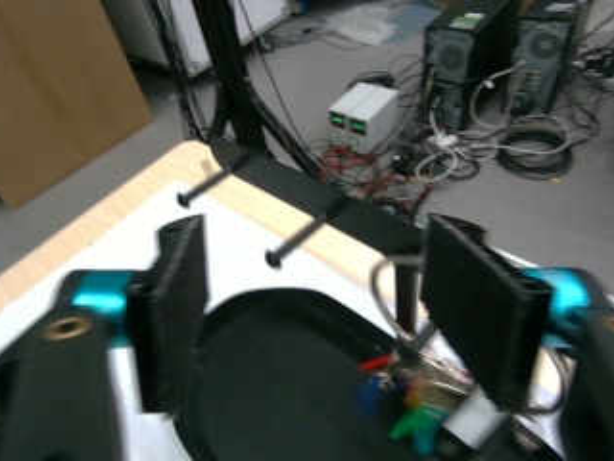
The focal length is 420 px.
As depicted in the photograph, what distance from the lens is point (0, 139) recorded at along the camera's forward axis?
1.433m

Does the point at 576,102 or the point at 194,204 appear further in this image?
the point at 576,102

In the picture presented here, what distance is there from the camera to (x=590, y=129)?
4.745ft

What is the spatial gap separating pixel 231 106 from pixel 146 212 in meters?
0.923

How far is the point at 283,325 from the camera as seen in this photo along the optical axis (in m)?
0.361

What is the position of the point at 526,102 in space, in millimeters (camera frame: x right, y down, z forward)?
(752, -440, 1495)

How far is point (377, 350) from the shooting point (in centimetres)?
33.0

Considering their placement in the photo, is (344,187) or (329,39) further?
(329,39)

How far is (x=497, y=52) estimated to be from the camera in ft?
4.727

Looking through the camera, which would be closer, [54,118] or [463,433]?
[463,433]

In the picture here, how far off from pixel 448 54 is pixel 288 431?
4.418 ft

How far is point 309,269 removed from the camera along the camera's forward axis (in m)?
0.396

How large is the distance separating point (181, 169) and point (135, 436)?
356 millimetres

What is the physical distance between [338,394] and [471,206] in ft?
3.633

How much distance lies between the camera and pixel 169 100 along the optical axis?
77.37 inches

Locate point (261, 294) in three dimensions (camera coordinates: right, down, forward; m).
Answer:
(-0.040, 0.056, 0.360)

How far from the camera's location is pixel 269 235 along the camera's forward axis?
1.424ft
